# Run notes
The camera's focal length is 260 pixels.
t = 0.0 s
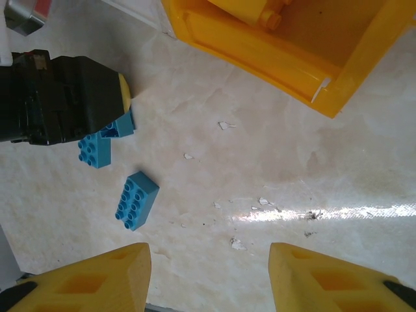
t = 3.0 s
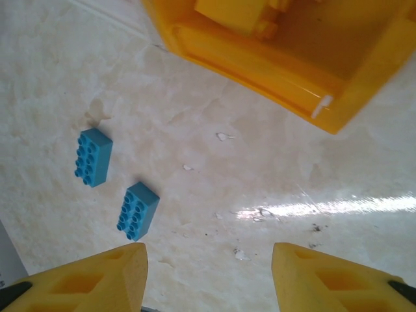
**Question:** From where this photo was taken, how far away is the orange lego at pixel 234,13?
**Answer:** around 13.8 cm

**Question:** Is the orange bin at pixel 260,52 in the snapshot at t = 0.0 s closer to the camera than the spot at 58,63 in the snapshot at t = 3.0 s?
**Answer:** yes

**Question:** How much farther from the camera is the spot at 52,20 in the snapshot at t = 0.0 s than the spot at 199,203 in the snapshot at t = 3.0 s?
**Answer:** 4.8 cm

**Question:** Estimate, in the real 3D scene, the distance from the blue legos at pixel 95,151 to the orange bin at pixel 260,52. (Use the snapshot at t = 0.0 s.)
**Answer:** around 21.7 cm

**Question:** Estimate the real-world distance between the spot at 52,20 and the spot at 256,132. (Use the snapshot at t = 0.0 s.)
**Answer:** around 27.6 cm

